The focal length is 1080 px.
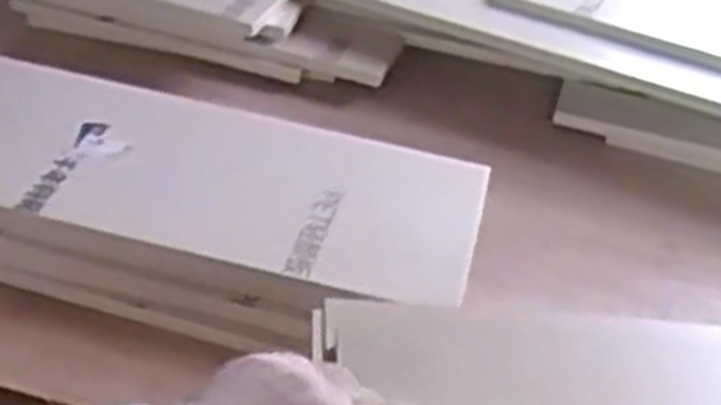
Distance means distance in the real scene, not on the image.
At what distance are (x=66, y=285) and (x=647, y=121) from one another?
0.818 metres

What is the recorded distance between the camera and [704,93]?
1.442 metres

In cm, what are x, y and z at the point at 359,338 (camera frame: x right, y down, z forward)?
(0.0, 9.2, 73.0)

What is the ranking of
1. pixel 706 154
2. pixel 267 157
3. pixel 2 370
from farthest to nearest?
pixel 706 154, pixel 267 157, pixel 2 370

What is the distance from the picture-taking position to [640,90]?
4.878ft

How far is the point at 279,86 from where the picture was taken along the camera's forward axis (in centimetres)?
149.5

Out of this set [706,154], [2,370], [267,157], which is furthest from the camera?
[706,154]

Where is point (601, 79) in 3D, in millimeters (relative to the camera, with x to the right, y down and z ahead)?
(334, -171, 1511)

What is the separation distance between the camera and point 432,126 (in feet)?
4.855

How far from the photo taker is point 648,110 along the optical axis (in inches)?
58.60

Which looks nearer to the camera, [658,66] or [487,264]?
[487,264]

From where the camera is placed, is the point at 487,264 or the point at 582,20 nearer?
the point at 487,264

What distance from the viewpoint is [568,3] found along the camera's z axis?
1.509 metres

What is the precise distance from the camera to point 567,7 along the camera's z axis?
151.1 cm

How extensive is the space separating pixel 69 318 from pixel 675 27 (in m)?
0.908

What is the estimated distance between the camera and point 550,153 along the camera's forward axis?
1.451 metres

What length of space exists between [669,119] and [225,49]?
2.023 ft

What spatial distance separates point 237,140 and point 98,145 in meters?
0.153

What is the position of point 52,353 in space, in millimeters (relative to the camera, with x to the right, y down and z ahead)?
(-296, 146, 1031)

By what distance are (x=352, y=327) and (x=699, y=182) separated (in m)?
0.839

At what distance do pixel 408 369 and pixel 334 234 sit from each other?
40.7cm

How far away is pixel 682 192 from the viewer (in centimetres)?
142.5

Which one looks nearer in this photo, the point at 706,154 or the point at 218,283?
the point at 218,283
